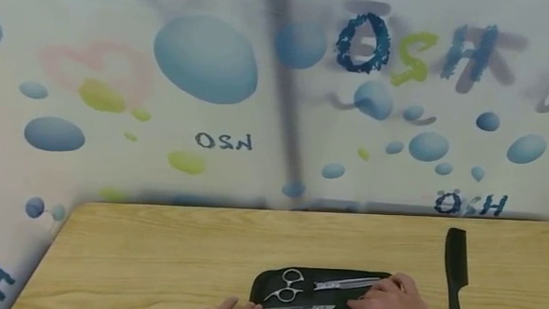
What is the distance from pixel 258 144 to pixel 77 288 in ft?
1.081

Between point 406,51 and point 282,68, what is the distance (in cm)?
14.9

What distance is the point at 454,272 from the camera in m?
0.617

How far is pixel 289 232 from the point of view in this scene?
71.0cm

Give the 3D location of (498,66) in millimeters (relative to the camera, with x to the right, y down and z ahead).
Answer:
(274, -124, 515)

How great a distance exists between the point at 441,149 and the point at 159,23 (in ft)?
1.327

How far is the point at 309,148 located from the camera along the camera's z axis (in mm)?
655

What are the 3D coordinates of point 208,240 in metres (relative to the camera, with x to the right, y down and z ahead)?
(-0.098, 0.147, 0.707)

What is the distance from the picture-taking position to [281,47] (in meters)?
0.528

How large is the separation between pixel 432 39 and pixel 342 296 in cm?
39.4

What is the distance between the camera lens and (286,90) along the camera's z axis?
0.574 m

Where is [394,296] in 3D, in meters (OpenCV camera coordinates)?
(0.143, 0.192, 0.511)

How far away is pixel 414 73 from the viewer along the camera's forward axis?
20.72 inches

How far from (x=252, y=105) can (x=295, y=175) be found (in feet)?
0.494

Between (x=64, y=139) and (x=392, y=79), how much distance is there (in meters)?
0.448

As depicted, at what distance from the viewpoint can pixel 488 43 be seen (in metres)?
0.496

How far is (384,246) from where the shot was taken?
0.665 m

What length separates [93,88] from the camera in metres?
0.624
